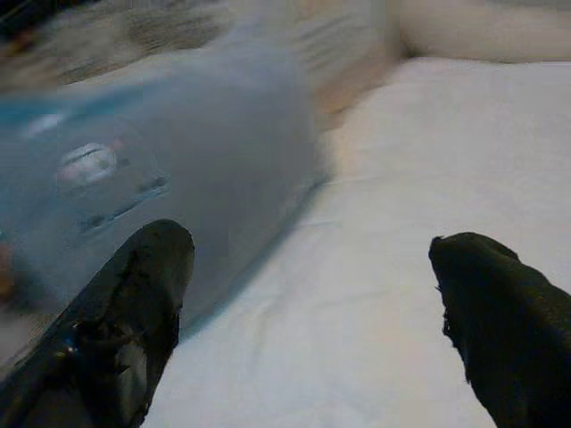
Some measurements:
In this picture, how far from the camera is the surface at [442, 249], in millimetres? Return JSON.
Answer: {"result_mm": 95}
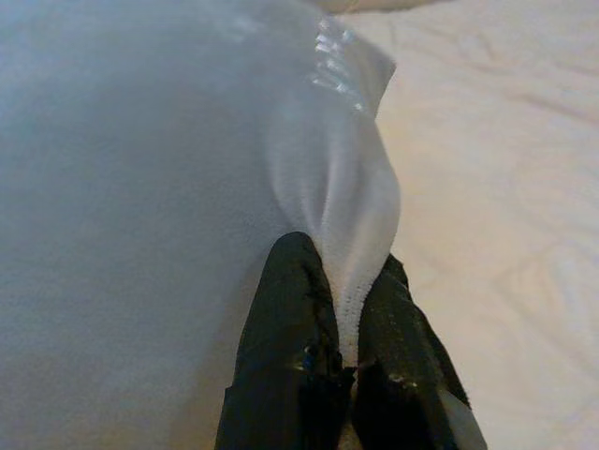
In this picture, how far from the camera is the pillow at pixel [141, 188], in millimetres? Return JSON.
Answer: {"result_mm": 110}
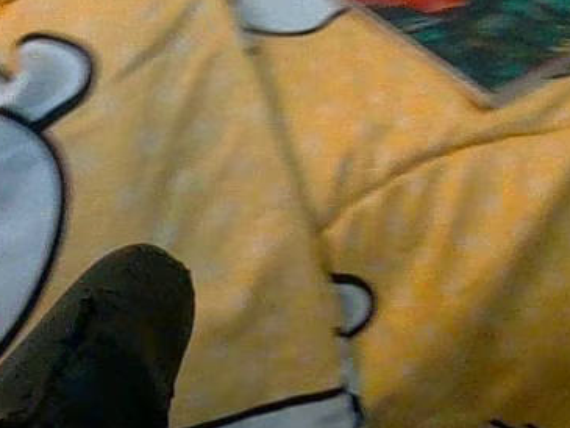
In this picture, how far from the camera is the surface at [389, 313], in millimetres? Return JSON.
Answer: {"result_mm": 353}
